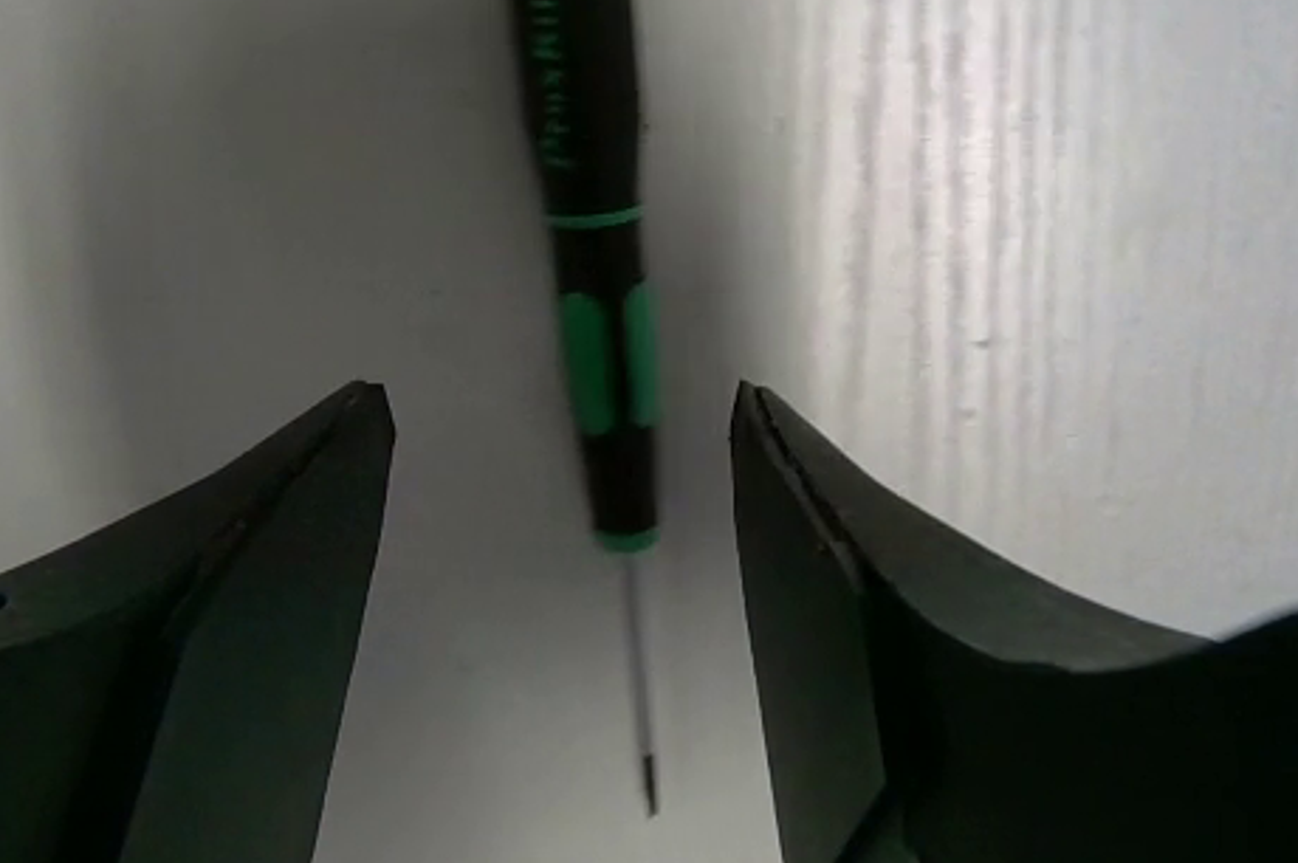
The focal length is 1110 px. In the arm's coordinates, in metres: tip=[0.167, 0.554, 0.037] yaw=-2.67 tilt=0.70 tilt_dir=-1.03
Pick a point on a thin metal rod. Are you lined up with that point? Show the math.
Thin metal rod: at (633, 565)
Going straight down, the gripper lands at: (564, 390)
Error right in the image ≈ 0.010 m
Error up in the image ≈ -0.030 m
Image right, in the arm's axes = (cos(yaw), sin(yaw)) = (cos(-2.67), sin(-2.67)) = (-0.891, -0.454)
Image up, in the arm's axes = (-sin(yaw), cos(yaw)) = (0.454, -0.891)
Move = error right · image right + error up · image up = 0.010 · (-0.891, -0.454) + (-0.030) · (0.454, -0.891) = (-0.023, 0.022) m
Goal = tip + move = (0.167, 0.554) + (-0.023, 0.022) = (0.144, 0.576) m
Distance to move = √((-0.023)² + 0.022²) = 0.032 m
Lined up (within 0.02 m)? 0.032 ≥ 0.02, so no
